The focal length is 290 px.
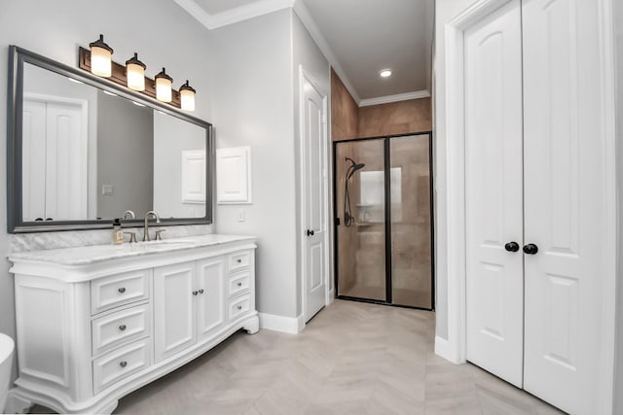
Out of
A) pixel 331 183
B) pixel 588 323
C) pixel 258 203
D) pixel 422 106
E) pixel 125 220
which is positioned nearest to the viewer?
pixel 588 323

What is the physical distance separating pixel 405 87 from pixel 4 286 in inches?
196

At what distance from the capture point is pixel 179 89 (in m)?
2.57

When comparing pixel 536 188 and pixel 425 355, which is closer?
pixel 536 188

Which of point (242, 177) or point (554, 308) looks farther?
point (242, 177)

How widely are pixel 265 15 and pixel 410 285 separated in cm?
313

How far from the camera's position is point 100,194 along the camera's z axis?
1942 mm

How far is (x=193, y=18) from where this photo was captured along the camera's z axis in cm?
274

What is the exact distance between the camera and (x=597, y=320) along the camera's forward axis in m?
1.40

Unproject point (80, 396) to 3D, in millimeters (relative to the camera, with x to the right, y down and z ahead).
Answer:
(-1079, 881, 1362)

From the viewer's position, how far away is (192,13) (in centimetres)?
271

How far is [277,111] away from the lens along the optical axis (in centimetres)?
264

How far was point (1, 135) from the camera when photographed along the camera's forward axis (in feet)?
4.96

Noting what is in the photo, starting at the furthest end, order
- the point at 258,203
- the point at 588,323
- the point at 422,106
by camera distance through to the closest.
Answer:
the point at 422,106 > the point at 258,203 > the point at 588,323

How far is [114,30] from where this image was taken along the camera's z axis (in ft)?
6.76

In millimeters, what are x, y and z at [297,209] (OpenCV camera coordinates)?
(-129, 18, 2662)

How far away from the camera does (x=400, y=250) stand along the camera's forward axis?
3346mm

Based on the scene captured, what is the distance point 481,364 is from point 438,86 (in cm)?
202

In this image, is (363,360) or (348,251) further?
(348,251)

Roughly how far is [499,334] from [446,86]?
1.71m

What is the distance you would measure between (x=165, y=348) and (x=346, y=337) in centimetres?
142

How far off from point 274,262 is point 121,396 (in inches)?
55.6

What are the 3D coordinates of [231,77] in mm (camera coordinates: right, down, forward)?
(-784, -1273, 2850)
